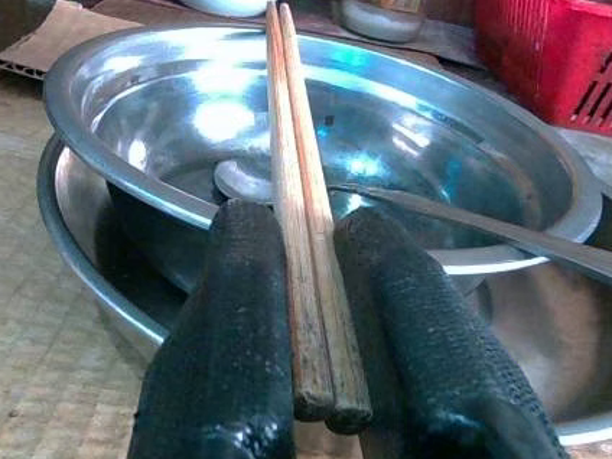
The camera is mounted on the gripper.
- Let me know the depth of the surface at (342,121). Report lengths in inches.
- 9 in
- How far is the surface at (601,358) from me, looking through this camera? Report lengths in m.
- 0.15 m
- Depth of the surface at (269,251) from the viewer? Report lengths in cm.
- 8 cm
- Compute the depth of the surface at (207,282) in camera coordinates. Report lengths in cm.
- 7 cm
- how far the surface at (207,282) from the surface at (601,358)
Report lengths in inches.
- 5 in
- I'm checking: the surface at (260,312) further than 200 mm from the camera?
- No
